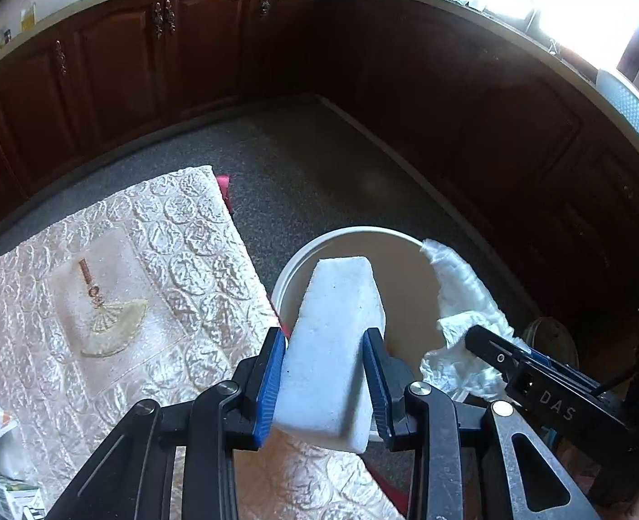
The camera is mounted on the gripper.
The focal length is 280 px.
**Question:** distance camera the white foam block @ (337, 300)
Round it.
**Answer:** 12 centimeters from the camera.

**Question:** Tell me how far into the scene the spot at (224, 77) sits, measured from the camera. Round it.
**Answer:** Around 103 centimeters.

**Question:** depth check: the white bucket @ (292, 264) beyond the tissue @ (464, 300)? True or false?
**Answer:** True.

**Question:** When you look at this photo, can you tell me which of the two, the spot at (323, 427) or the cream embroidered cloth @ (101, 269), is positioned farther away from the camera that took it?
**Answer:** The cream embroidered cloth @ (101, 269), it's more distant.

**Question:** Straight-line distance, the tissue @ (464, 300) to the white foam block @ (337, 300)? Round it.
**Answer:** The distance is about 13 centimeters.

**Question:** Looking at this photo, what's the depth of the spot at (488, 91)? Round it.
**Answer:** I'd estimate 69 centimeters.

